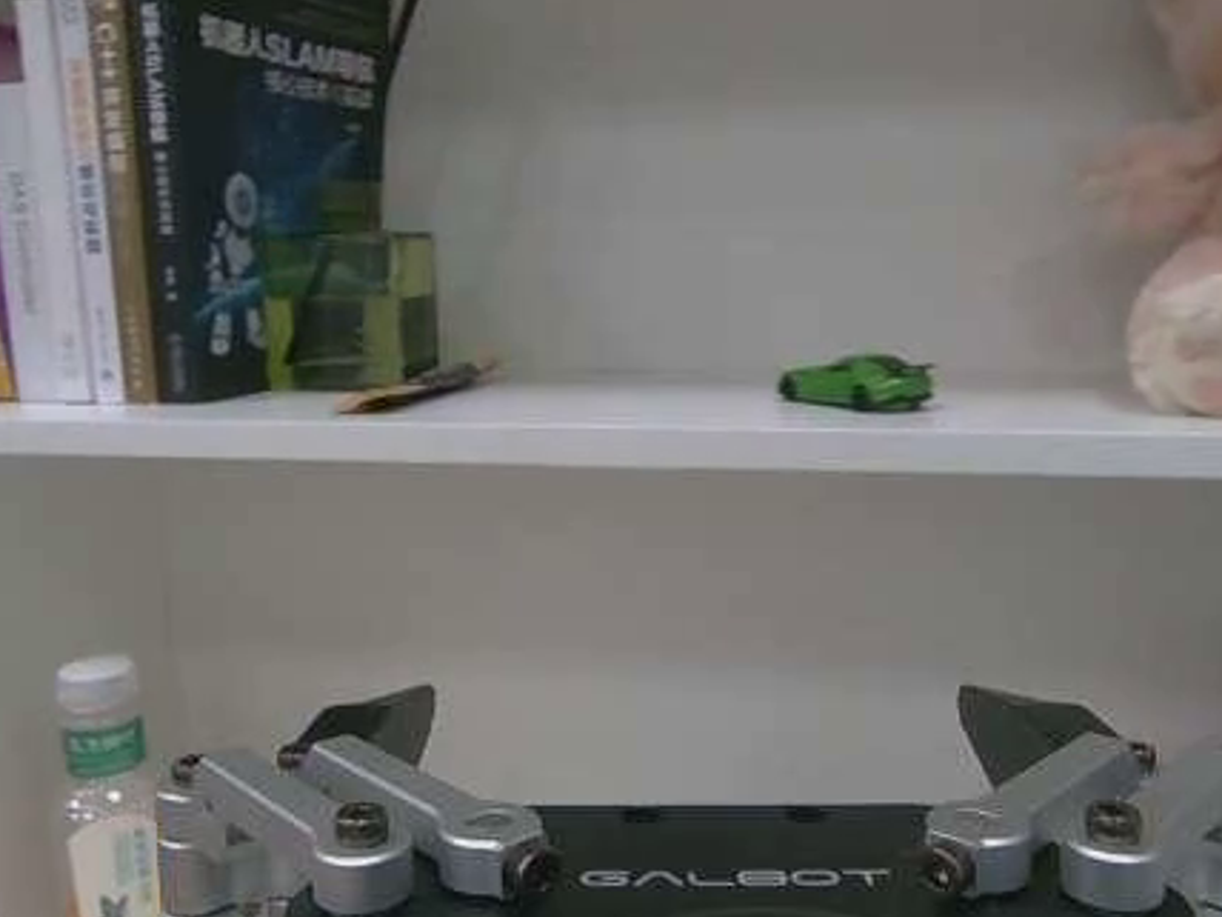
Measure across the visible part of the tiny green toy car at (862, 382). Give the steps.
Real size ≈ 7.5 cm
Edge pixels: (780, 382), (932, 382)
Apparent size = 932 - 780 = 152 px
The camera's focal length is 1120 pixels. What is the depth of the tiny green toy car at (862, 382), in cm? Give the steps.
Distance from the camera = focal length · real size / apparent size = 1120 · 7.5 / 152 = 55.3 cm
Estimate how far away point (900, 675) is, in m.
0.731
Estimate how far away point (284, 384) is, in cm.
65.0
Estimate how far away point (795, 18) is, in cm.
67.3
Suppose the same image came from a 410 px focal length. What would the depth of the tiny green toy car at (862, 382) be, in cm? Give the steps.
Distance from the camera = focal length · real size / apparent size = 410 · 7.5 / 152 = 20.2 cm
